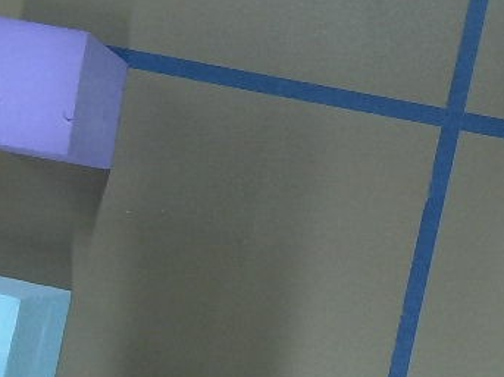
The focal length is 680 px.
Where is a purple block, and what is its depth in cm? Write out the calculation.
Position in the image: (36, 87)
Edge pixels: (27, 153), (50, 26)
Apparent span = sqrt((50 - 27)**2 + (153 - 26)**2) = 129 px
Physical span ~ 6.2 cm
Distance from the camera = focal length * physical span / apparent span = 680 * 6.2 / 129 = 32.7 cm
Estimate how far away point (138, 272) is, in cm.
38.3
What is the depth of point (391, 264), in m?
0.375
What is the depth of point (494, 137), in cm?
37.1
